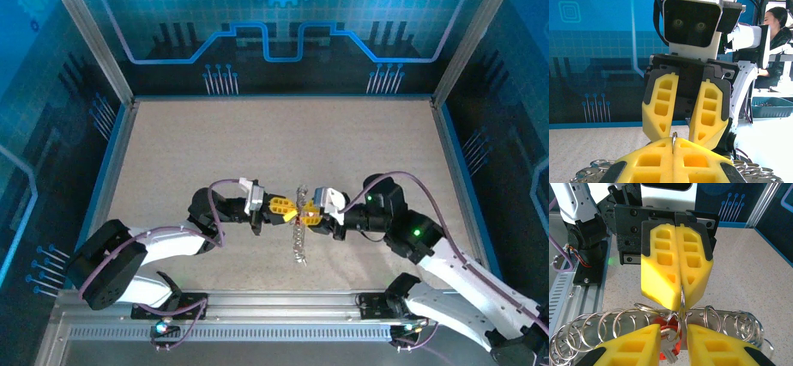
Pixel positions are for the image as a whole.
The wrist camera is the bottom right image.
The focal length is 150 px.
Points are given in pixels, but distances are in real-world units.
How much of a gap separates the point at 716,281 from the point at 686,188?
0.387 meters

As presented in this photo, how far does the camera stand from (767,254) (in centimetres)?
64.2

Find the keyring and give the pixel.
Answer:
[682,305]

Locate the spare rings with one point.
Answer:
(613,322)

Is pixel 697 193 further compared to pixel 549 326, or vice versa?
pixel 697 193

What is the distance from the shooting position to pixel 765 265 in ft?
1.918

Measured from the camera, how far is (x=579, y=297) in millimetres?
376

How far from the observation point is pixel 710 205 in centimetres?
73.8

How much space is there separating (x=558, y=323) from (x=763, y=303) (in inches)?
21.48

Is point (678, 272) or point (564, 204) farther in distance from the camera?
point (564, 204)

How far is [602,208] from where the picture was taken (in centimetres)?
23.9

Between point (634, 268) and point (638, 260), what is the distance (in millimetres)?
317

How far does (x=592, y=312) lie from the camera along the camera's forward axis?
1.165 ft

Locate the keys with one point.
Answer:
(676, 347)

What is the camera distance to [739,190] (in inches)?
27.90

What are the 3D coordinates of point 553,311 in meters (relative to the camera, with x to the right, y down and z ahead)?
(-0.273, 0.083, 0.342)

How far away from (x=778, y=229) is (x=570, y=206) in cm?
82.6

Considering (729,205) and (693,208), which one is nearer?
(693,208)

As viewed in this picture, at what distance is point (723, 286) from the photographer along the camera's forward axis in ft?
1.561

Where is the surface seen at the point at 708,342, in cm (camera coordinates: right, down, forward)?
(1.7, 3.1, 7.0)
